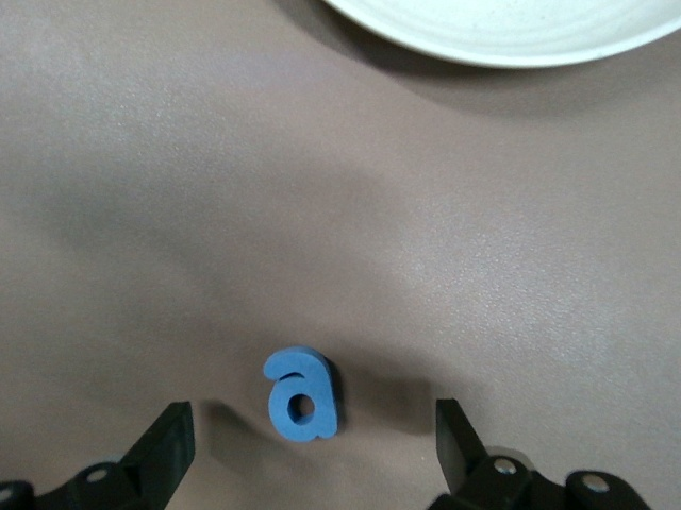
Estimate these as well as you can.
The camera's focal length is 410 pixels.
Input: ok so the spot at <583, 477> and the spot at <627, 173>, which one is further away from the camera in this shot
Output: the spot at <627, 173>
Input: Need depth of the spot at <48, 41> from the camera.
Output: ~15.0 cm
Input: The spot at <316, 312> closer than 6 cm to the lens?
Output: no
